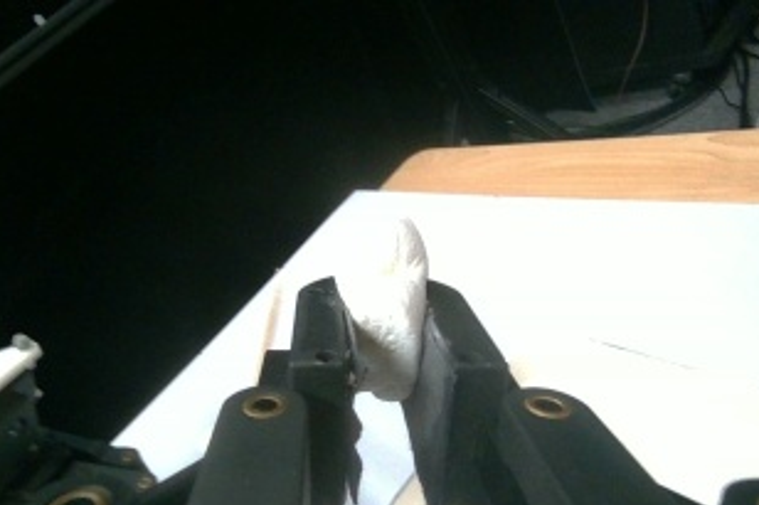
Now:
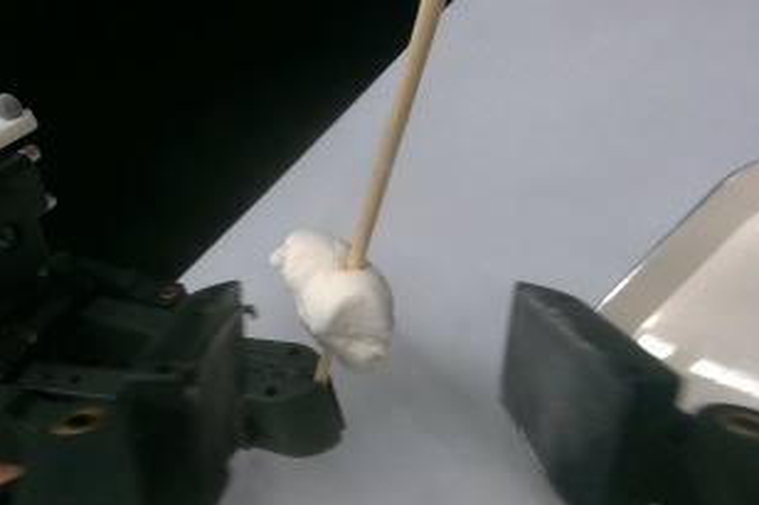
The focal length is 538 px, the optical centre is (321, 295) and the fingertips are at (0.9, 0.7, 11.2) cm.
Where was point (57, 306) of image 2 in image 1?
[47, 472]
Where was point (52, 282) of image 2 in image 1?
[42, 454]
